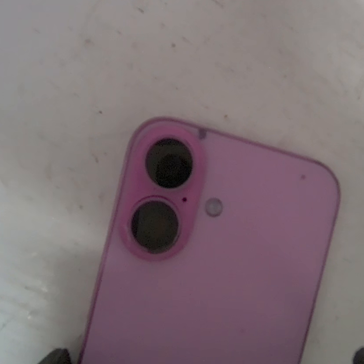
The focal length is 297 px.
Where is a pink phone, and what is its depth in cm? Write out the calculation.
Pixel: (204, 300)
Edge pixels: (95, 285), (306, 334)
Span in the image = √((306 − 95)² + (334 − 285)²) = 217 px
True span ≈ 7.5 cm
Distance from the camera = focal length × true span / span in the image = 297 × 7.5 / 217 = 10.3 cm
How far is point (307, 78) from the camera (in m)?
0.100
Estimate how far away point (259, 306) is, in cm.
10.2
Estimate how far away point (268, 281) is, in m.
0.102
